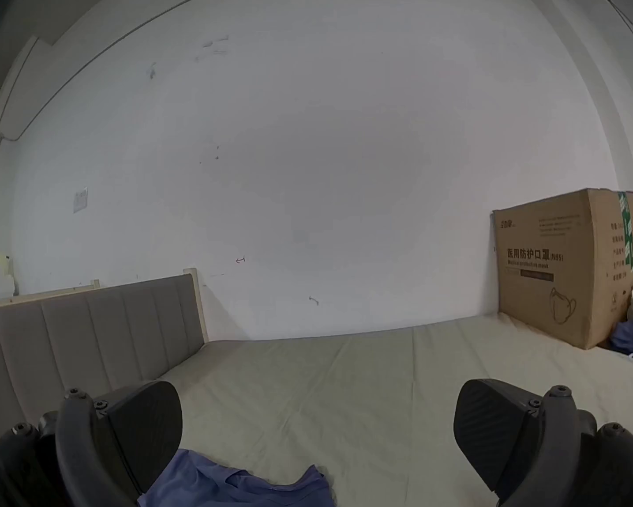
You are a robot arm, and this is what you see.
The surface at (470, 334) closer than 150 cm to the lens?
Yes.

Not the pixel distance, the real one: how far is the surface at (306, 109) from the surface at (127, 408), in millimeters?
1329

